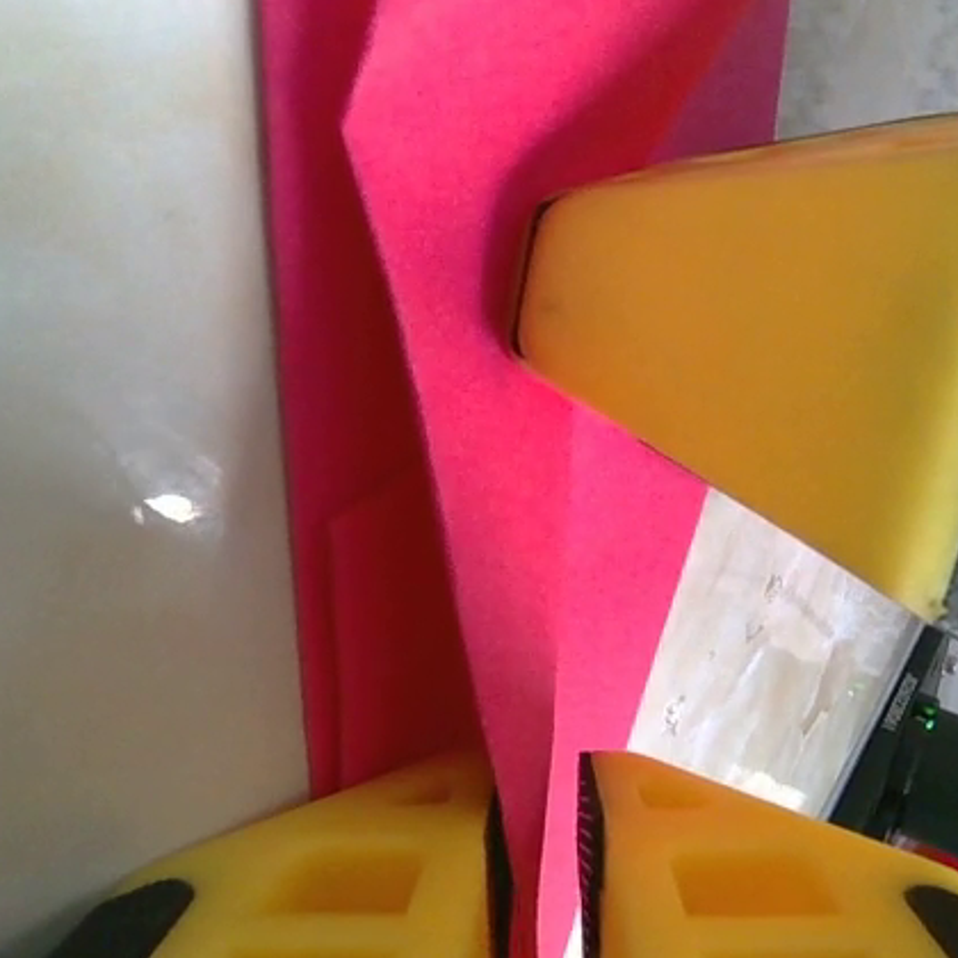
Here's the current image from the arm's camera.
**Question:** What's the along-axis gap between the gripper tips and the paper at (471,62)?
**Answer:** Roughly 0.006 meters.

